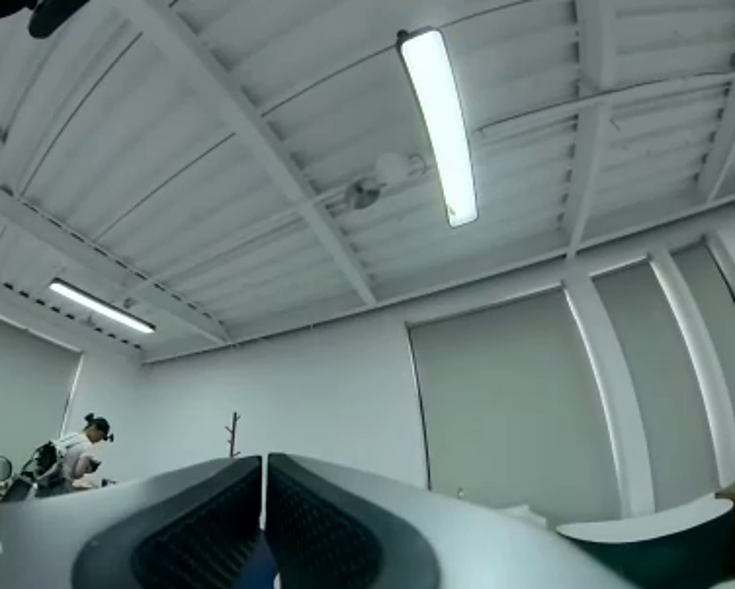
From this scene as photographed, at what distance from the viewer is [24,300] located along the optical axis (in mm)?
2026

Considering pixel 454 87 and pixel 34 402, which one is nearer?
pixel 454 87

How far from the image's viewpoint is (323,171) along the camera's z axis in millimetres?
1834

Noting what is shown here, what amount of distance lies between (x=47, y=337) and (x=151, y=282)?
7.143 ft

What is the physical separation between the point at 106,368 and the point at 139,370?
566 millimetres

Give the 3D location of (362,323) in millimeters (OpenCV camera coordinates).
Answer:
(-45, 305, 3148)

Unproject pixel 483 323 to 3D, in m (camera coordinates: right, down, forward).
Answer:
(1.103, 0.264, 2.886)

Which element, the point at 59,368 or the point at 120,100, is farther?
the point at 59,368

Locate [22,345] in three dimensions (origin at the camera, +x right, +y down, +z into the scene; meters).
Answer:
(-4.202, 0.614, 2.001)

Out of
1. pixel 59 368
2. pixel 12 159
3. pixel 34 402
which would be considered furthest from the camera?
pixel 59 368

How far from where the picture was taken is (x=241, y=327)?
328.3 cm

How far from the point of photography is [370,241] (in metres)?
2.481

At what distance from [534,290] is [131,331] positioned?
4.798m

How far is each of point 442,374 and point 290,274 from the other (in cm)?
167.2

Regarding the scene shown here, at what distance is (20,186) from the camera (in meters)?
1.105

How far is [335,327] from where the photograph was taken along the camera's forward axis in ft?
10.517

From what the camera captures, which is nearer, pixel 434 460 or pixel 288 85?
pixel 288 85

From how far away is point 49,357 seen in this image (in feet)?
7.641

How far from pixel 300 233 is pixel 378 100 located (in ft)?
3.674

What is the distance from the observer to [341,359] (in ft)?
9.876

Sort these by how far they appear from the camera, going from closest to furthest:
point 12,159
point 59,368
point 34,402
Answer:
point 12,159, point 34,402, point 59,368

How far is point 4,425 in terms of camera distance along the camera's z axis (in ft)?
5.044

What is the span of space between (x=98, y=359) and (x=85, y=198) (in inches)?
114.35
